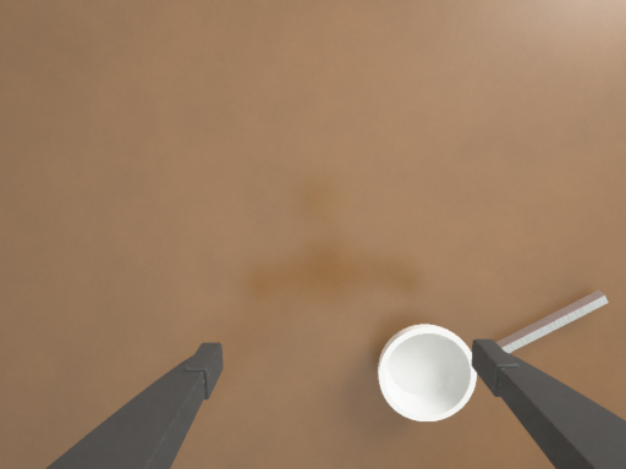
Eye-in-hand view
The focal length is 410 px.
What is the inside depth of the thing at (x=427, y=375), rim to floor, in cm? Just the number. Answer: 1.5
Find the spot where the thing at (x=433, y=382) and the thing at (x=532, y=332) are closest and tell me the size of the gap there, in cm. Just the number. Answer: 1.1
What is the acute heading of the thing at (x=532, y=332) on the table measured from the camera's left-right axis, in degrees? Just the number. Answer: 28
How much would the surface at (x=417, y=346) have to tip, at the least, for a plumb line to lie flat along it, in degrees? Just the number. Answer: 90
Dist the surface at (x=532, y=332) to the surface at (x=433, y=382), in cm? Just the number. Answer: 6.2
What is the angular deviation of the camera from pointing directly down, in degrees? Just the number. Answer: 5
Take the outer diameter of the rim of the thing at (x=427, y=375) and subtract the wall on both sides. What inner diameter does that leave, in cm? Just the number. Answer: 4.6
